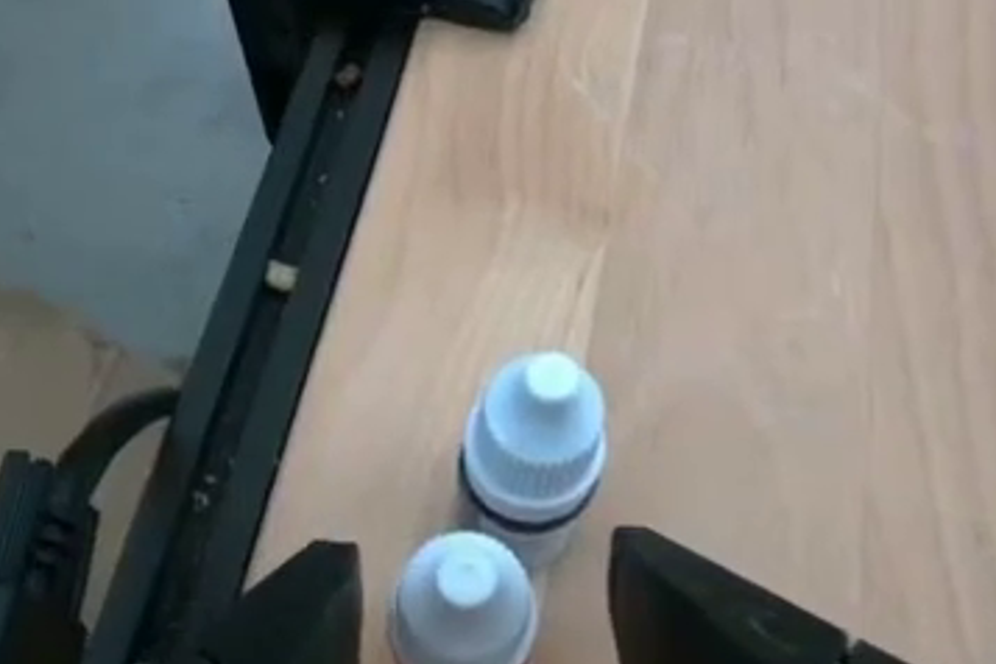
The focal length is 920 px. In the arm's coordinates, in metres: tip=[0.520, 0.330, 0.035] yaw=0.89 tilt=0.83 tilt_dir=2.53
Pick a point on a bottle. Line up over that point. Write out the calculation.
Bottle: at (537, 431)
Going straight down, the gripper lands at: (490, 555)
Offset right in the picture ≈ 0.006 m
Offset up in the picture ≈ 0.009 m
Picture right, in the arm's axes = (cos(yaw), sin(yaw)) = (cos(0.89), sin(0.89)) = (0.629, 0.777)
Picture up, in the arm's axes = (-sin(yaw), cos(yaw)) = (-0.777, 0.629)
Move = offset right * picture right + offset up * picture up = 0.006 * (0.629, 0.777) + 0.009 * (-0.777, 0.629) = (-0.003, 0.010) m
Target = tip + move = (0.520, 0.330) + (-0.003, 0.010) = (0.517, 0.340) m
Length of the move = sqrt((-0.003)^2 + 0.010^2) = 0.010 m
Lined up before the move (within 0.02 m)? 0.010 < 0.02, so yes
